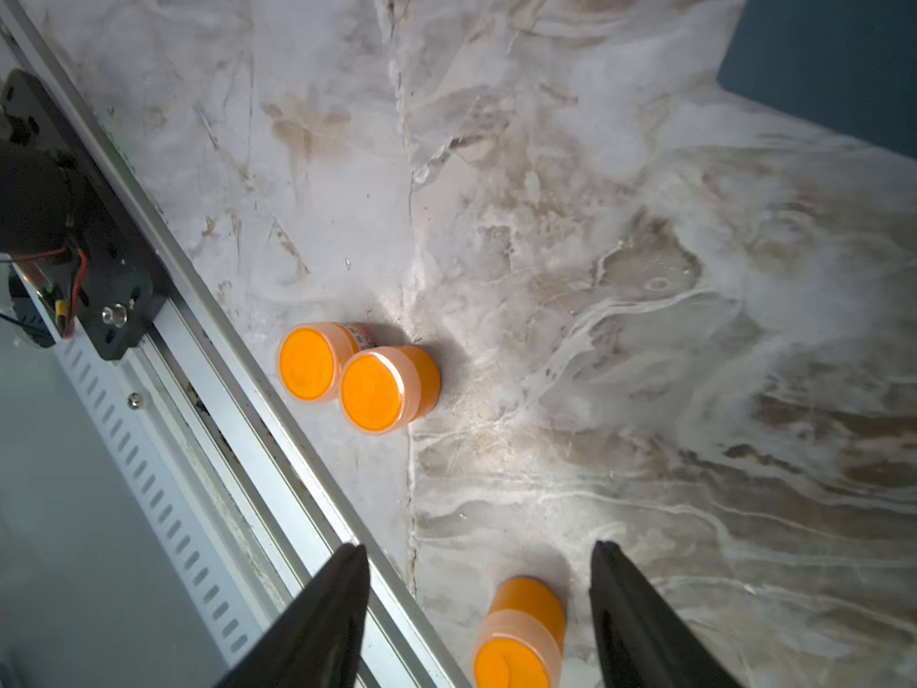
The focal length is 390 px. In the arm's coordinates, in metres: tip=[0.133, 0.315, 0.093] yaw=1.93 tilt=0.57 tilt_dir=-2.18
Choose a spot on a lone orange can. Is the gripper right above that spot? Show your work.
Lone orange can: at (524, 632)
Spot straight below the gripper: (542, 465)
Gap right in the picture ~ -0.002 m
Gap up in the picture ~ -0.051 m
Picture right, in the arm's axes = (cos(yaw), sin(yaw)) = (cos(1.93), sin(1.93)) = (-0.352, 0.936)
Picture up, in the arm's axes = (-sin(yaw), cos(yaw)) = (-0.936, -0.352)
Move = gap right * picture right + gap up * picture up = -0.002 * (-0.352, 0.936) + (-0.051) * (-0.936, -0.352) = (0.048, 0.016) m
Target = tip + move = (0.133, 0.315) + (0.048, 0.016) = (0.181, 0.331) m
Length of the move = sqrt(0.048**2 + 0.016**2) = 0.051 m
Lined up (within 0.02 m)? 0.051 >= 0.02, so no
